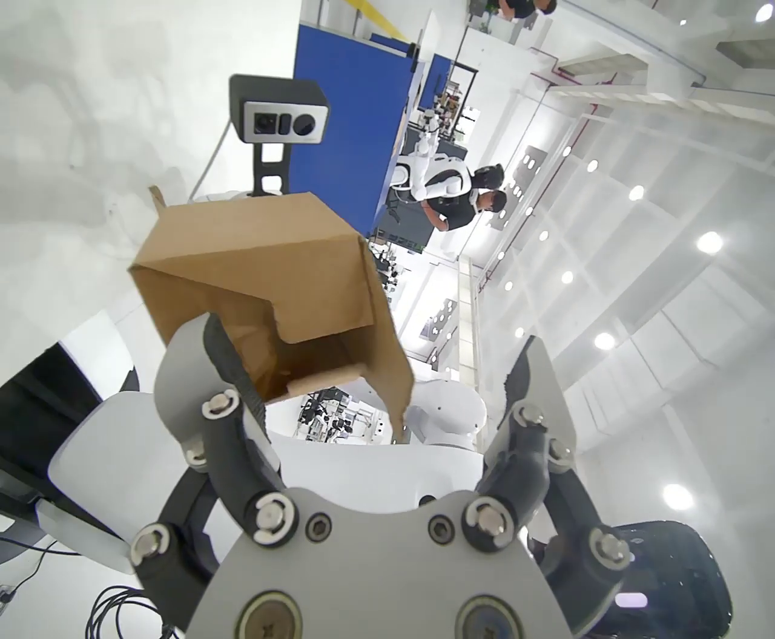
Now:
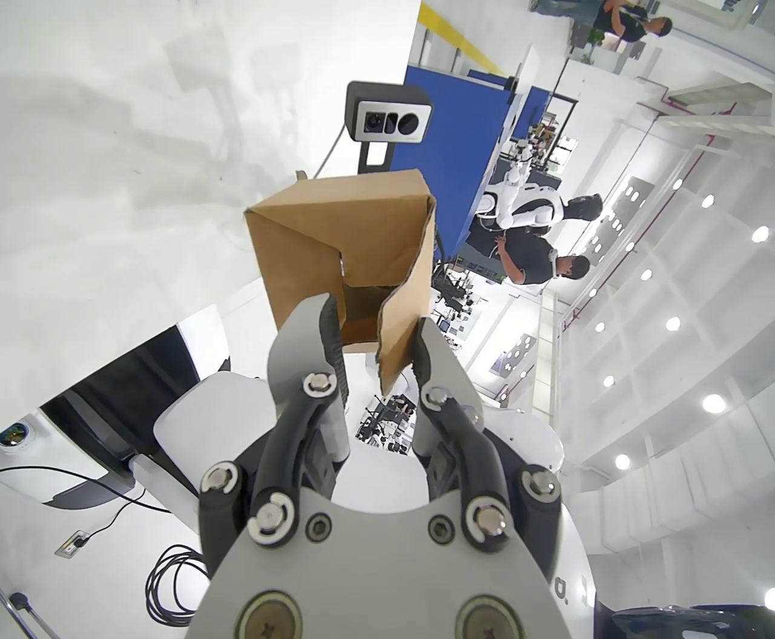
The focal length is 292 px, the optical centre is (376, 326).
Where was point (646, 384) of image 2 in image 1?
[549, 331]
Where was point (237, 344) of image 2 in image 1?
[140, 352]
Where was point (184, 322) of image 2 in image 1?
[68, 337]
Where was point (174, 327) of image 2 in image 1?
[56, 345]
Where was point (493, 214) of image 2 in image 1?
[407, 186]
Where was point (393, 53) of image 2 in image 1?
[280, 11]
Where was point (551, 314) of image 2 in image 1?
[467, 278]
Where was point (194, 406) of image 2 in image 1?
[91, 437]
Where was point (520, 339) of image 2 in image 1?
[443, 304]
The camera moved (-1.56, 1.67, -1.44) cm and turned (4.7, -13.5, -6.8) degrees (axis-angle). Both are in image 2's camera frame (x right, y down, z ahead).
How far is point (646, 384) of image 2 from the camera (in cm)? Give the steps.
Match in image 1: (549, 331)
Lens distortion: too large to triangulate
Depth ~ 461.7 cm
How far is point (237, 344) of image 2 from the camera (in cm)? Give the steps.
Match in image 1: (140, 352)
Lens distortion: too large to triangulate
Depth ~ 170.3 cm
